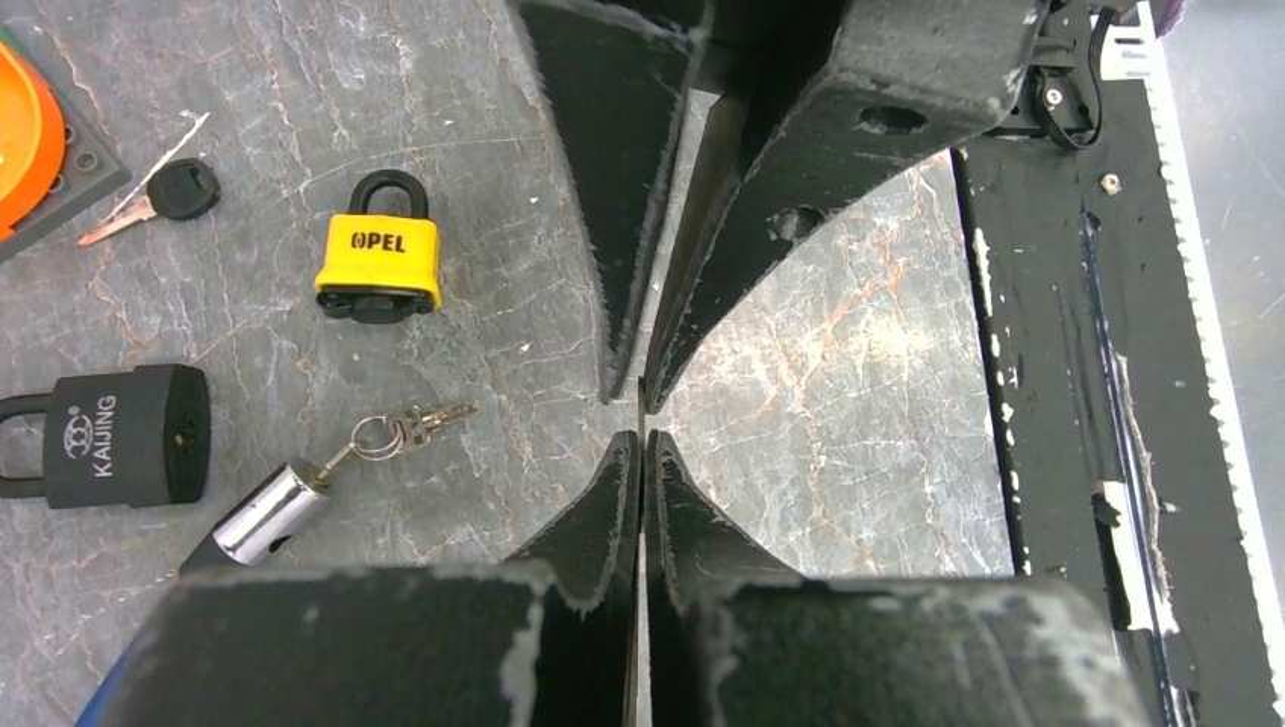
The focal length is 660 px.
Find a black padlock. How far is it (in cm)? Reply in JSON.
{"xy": [126, 420], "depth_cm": 25.3}
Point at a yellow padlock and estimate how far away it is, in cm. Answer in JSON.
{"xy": [376, 279], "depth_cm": 27.1}
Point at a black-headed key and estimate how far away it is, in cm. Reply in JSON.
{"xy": [181, 197], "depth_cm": 29.2}
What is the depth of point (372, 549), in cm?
28.1
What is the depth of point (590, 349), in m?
0.30
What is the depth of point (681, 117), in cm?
8.7
